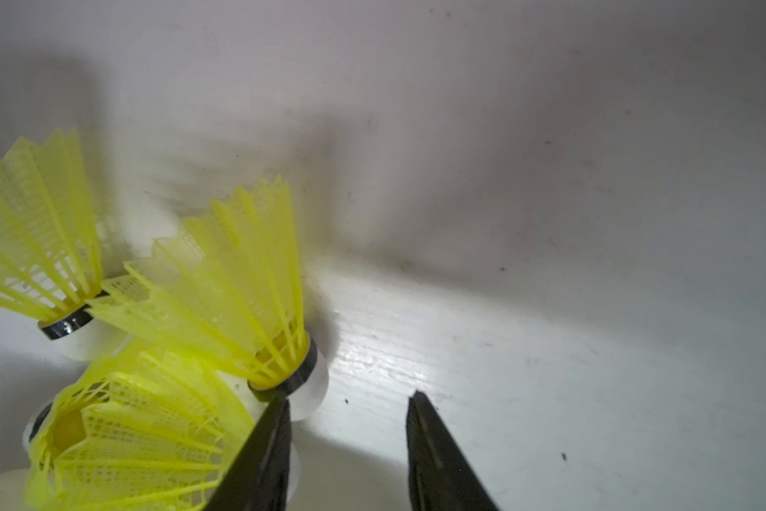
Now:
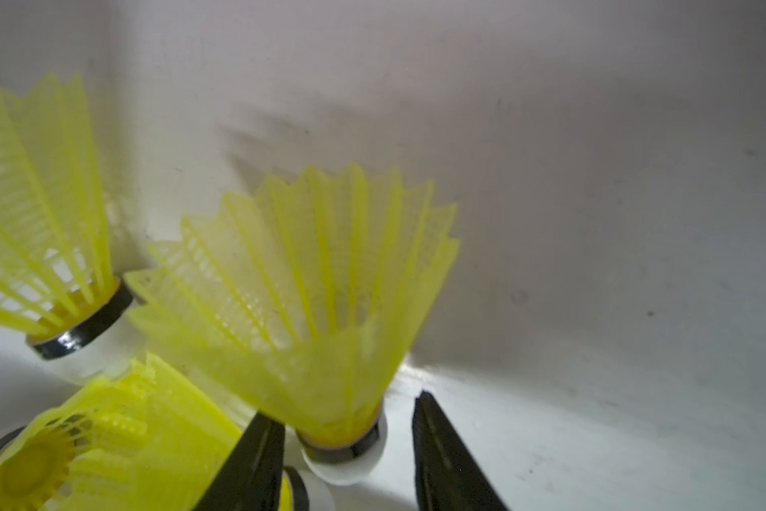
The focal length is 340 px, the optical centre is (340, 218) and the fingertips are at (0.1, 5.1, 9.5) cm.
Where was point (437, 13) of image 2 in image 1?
[318, 64]
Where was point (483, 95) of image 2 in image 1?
[357, 118]
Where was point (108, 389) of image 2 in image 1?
[112, 360]
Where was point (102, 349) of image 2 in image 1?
[97, 327]
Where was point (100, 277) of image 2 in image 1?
[91, 277]
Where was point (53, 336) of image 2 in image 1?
[59, 319]
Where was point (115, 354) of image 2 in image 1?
[108, 332]
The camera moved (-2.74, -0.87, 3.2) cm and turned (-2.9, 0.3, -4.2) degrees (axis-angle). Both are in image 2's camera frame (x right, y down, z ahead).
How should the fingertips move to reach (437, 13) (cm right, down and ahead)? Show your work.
Match in image 1: (318, 64)
Lens distortion: small
With the camera's turn undone = (318, 64) rotated by (2.9, -0.3, 4.2) degrees = (328, 41)
Parallax in x = 328 - 437 = -109 px
Pixels from centre = 328 - 340 = -12 px
Depth = (focal length * move right - pixels from centre * move ahead) / parallax = (340 * (-2.74) - (-12) * 3.2) / (-109) = (-931.6 - (-38.4)) / (-109) = -893.2 / (-109) = 8.2 cm
Right of the camera ≈ 2.3 cm
Down from the camera ≈ -4.6 cm
Offset = (right, down, depth) - fingertips = (2.3, -4.6, 8.2) - (0.1, 5.1, 9.5) = (2.2, -9.7, -1.3) cm
Is that point where the fingertips would close? no
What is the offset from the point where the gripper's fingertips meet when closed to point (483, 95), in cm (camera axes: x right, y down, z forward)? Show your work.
Match in image 1: (357, 118)
Lens distortion: small
With the camera's turn undone = (357, 118) rotated by (2.9, -0.3, 4.2) degrees = (364, 101)
Parallax in x = 364 - 483 = -119 px
Pixels from centre = 364 - 340 = 24 px
Depth = (focal length * move right - pixels from centre * move ahead) / parallax = (340 * (-2.74) - 24 * 3.2) / (-119) = (-931.6 - 76.8) / (-119) = -1008.4 / (-119) = 8.5 cm
Right of the camera ≈ 3.6 cm
Down from the camera ≈ -2.9 cm
Offset = (right, down, depth) - fingertips = (3.6, -2.9, 8.5) - (0.1, 5.1, 9.5) = (3.5, -8.0, -1.0) cm
Is that point where the fingertips would close? no
